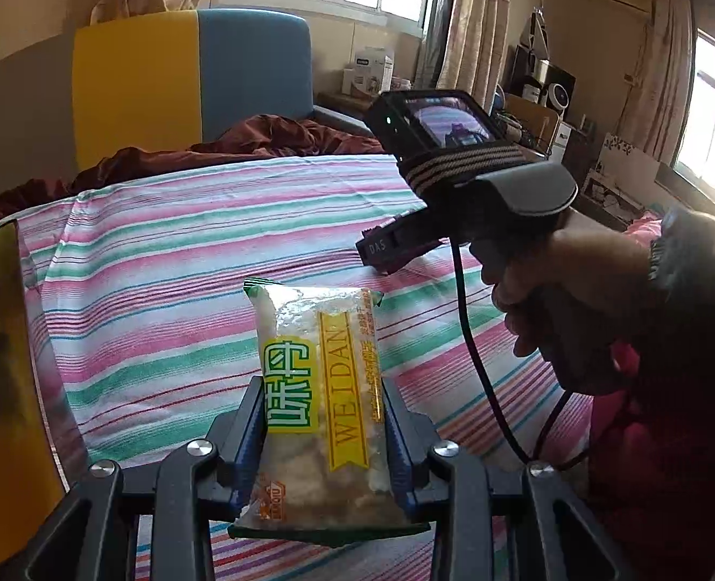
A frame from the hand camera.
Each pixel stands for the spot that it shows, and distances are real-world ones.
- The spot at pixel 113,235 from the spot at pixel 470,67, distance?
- Around 1762 millimetres.
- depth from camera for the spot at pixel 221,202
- Around 332 millimetres.
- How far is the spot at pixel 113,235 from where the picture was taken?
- Around 251 millimetres.
